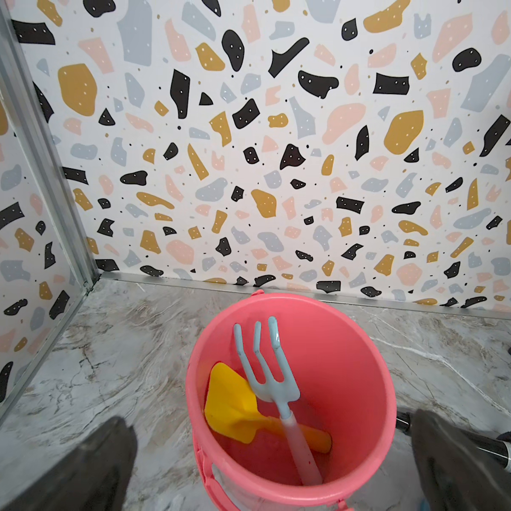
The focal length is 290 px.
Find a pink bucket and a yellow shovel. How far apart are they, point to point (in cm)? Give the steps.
Pink bucket: at (345, 403), depth ~ 36.7 cm
Yellow shovel: at (234, 417), depth ~ 33.5 cm
Difference in the image plane ~ 13.7 cm
Depth difference = 36.7 - 33.5 = 3.2 cm
Total distance = sqrt(difference in the image plane**2 + depth difference**2) = sqrt(13.7**2 + 3.2**2) = 14.1 cm
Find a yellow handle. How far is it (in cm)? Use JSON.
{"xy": [319, 440], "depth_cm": 38.0}
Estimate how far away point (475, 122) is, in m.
0.449
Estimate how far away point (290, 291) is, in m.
0.656
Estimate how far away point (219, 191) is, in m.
0.522
